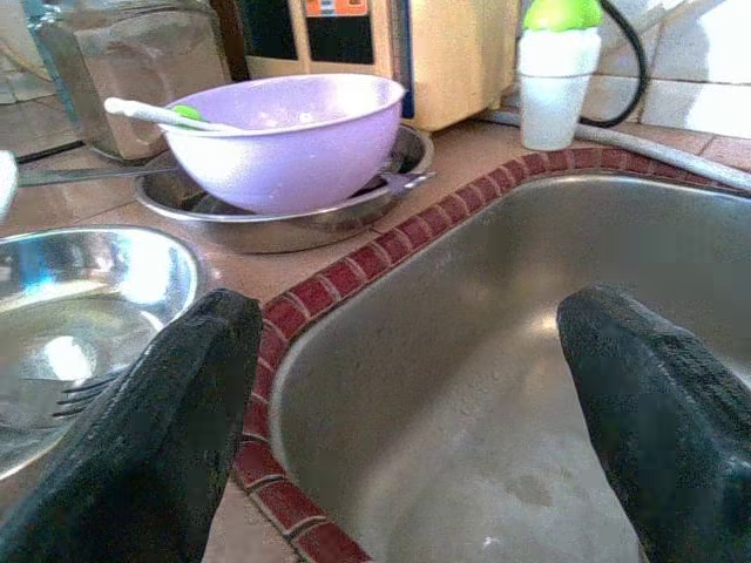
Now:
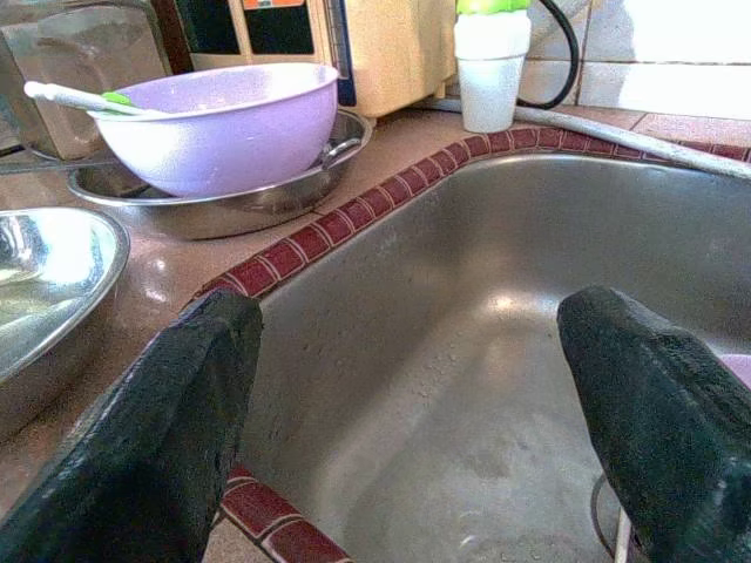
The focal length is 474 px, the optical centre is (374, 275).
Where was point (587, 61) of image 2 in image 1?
[655, 79]
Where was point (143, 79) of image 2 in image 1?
[205, 84]
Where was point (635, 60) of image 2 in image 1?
[708, 80]
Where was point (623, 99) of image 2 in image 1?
[691, 119]
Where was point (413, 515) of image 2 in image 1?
[453, 536]
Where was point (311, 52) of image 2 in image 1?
[371, 62]
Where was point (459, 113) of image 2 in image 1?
[516, 127]
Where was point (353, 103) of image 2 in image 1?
[410, 116]
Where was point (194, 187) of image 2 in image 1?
[257, 200]
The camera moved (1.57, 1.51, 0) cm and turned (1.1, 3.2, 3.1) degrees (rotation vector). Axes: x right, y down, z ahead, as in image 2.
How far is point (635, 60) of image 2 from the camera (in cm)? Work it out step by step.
In image 1: (708, 80)
Lens distortion: small
Corrected for the turn = (708, 80) rotated by (-1.1, -3.2, -3.1) degrees = (657, 81)
Parallax in x = 657 - 635 = 22 px
Pixels from centre = 657 - 374 = 283 px
Depth = (focal length · move right - pixels from centre · move ahead) / parallax = (474 · 1.57 - 283 · 0) / 22 = (744.18 - 0) / 22 = 744.18 / 22 = 33.8 cm
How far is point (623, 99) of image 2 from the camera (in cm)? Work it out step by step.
In image 1: (691, 119)
Lens distortion: small
Corrected for the turn = (691, 119) rotated by (-1.1, -3.2, -3.1) degrees = (644, 119)
Parallax in x = 644 - 623 = 21 px
Pixels from centre = 644 - 374 = 270 px
Depth = (focal length · move right - pixels from centre · move ahead) / parallax = (474 · 1.57 - 270 · 0) / 21 = (744.18 - 0) / 21 = 744.18 / 21 = 35.4 cm
